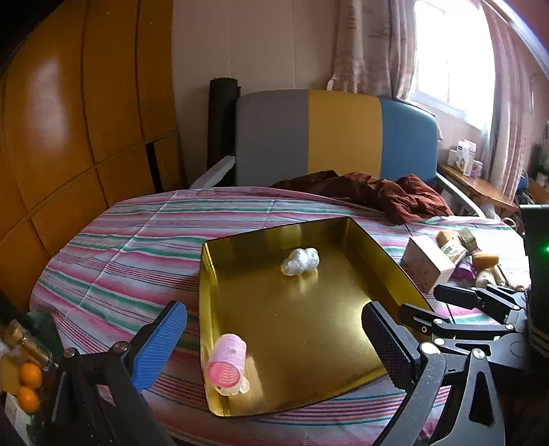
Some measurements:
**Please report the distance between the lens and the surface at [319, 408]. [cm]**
~17.2cm.

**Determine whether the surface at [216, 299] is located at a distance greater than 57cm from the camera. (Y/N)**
N.

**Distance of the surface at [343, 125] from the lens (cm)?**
~88.4cm.

